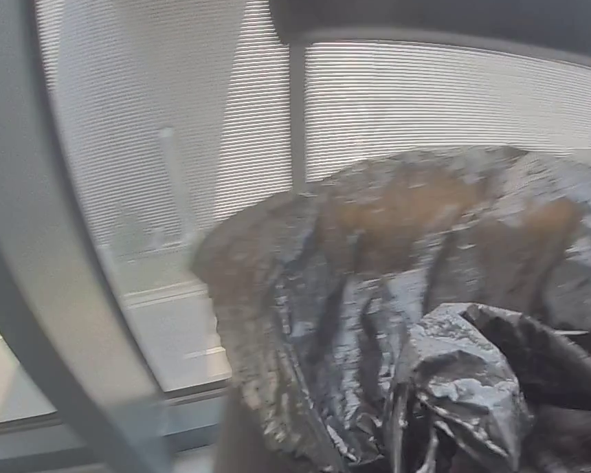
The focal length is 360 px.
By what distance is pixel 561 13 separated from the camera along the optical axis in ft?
0.75

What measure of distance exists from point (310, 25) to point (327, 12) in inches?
0.66

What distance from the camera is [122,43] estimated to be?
0.38 meters

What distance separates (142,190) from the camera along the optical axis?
448mm

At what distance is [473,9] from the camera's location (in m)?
0.24

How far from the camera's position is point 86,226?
452mm

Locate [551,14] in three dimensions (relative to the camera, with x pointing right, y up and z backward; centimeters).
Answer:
(19.8, 20.2, -23.0)

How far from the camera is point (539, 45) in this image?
0.25 m

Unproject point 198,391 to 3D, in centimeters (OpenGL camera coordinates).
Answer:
(-18.9, -27.4, -62.0)

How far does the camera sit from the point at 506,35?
250mm

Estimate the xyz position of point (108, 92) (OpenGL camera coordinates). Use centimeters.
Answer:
(-21.4, 16.4, -39.0)

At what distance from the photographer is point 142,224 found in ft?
1.54

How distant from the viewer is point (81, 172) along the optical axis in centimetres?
42.4
